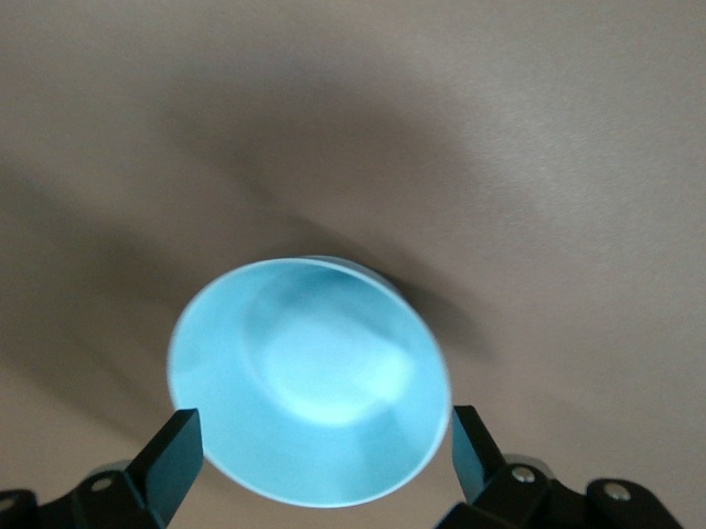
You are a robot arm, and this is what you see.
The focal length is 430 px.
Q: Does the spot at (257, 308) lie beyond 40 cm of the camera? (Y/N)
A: N
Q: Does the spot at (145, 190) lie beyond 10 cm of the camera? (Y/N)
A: Y
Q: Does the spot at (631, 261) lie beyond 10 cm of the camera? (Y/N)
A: Y
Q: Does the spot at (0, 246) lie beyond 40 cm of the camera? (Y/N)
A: N
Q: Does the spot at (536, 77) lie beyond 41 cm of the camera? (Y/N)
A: N
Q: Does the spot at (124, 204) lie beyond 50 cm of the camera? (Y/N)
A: N
